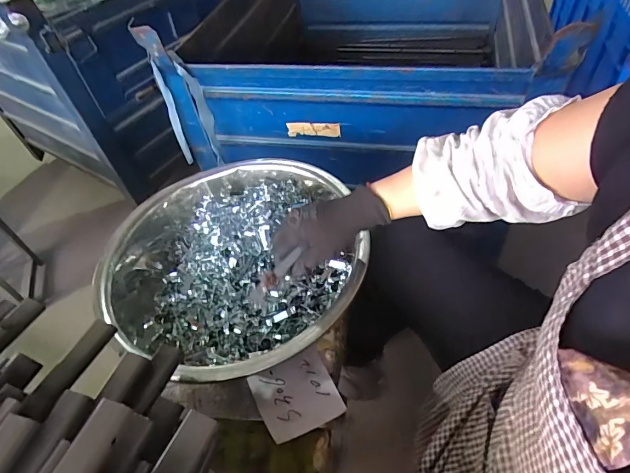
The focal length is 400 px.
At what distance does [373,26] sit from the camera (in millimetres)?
1736

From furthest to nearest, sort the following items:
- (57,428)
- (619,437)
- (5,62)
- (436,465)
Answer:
(5,62) > (436,465) > (57,428) > (619,437)

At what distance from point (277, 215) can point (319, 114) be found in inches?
15.54

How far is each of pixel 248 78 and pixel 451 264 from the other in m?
0.584

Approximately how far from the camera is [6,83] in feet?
4.755

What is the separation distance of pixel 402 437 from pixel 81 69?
4.522 ft

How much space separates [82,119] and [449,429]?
137.0 cm

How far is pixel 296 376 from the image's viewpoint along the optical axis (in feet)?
1.774

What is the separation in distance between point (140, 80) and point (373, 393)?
48.80 inches

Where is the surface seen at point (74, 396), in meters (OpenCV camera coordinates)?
(-0.224, 0.149, 0.382)

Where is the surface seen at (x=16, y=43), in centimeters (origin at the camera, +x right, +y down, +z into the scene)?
(-83.2, -54.0, 114.8)

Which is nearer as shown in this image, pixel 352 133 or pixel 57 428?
pixel 57 428

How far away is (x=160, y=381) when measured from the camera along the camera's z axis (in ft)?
1.338

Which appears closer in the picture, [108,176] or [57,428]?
[57,428]

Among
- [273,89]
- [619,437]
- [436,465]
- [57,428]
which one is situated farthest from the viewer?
[273,89]

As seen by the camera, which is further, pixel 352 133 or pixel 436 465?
pixel 352 133

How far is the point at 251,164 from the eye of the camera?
0.700 meters

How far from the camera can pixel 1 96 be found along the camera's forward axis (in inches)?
62.61

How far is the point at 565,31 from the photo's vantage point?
62.7cm

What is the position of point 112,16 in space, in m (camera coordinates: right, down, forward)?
(-0.613, -0.669, 1.238)

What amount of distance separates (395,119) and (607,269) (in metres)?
0.671

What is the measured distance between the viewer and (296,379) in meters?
0.539

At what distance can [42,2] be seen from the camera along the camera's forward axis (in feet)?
3.615
